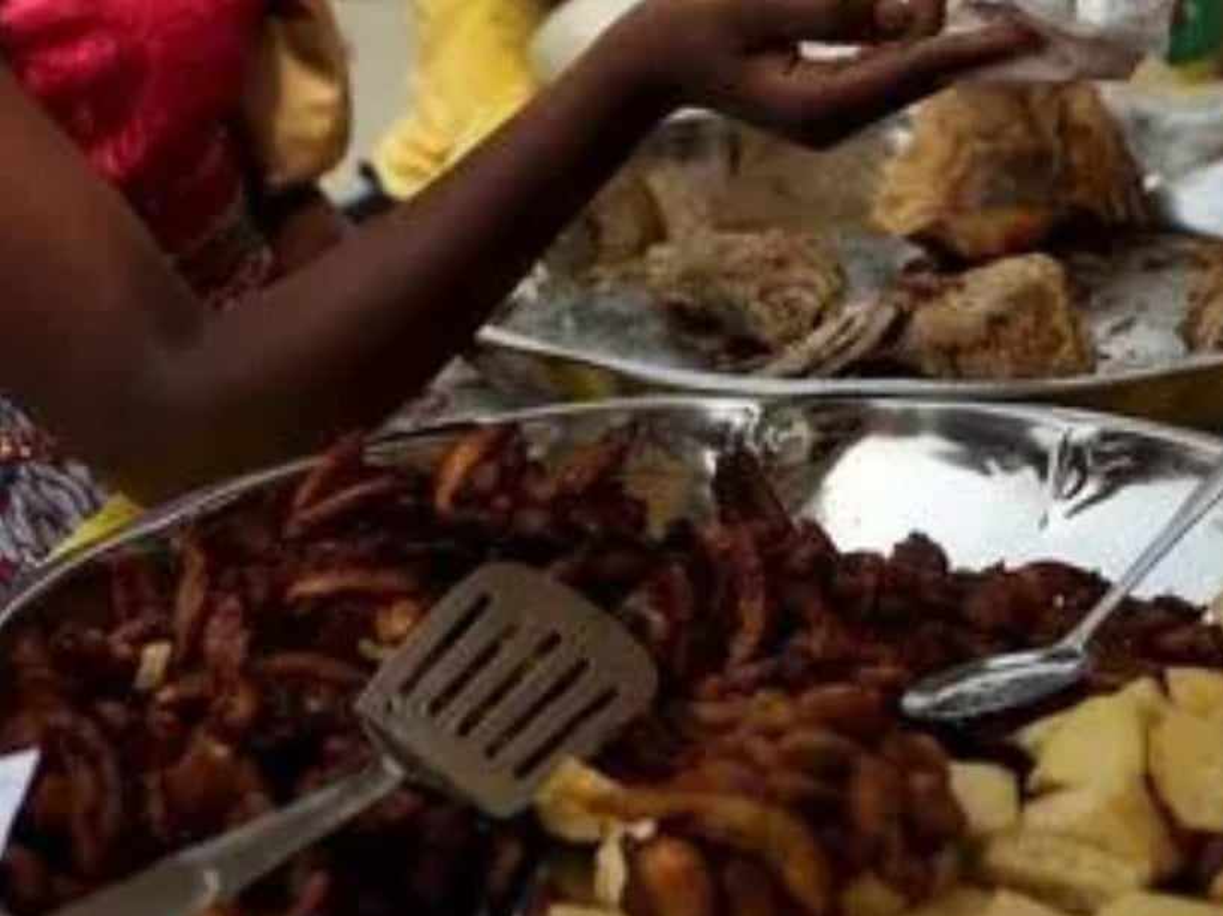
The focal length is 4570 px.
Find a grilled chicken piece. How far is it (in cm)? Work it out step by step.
Pixel: (1008, 171)
Opposite edges: (879, 189), (1131, 156)
Span in the image = √((1131 - 879)² + (189 - 156)²) = 254 px
Physical span ≈ 13.3 cm
Distance from the camera = focal length × physical span / span in the image = 4570 × 13.3 / 254 = 239.3 cm
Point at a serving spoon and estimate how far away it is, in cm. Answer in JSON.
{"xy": [1075, 646], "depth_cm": 187.5}
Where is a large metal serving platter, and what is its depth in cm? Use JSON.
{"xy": [1129, 296], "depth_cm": 234.5}
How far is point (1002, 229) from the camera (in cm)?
236.7
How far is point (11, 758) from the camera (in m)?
1.805
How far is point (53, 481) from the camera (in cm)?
237.5
